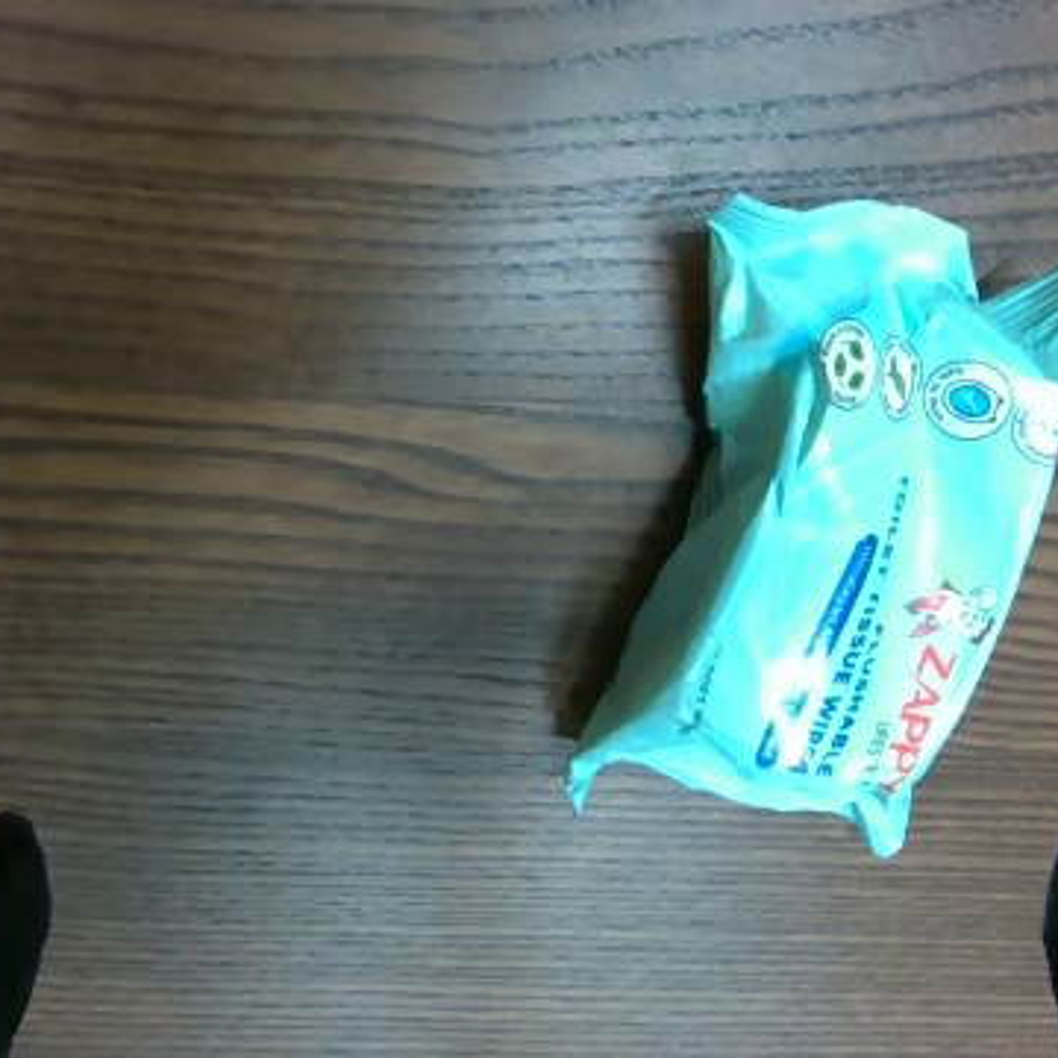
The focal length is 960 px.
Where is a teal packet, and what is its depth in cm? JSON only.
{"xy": [900, 395], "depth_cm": 15.9}
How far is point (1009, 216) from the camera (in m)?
0.186
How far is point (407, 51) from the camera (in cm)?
16.7
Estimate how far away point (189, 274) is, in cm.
17.5
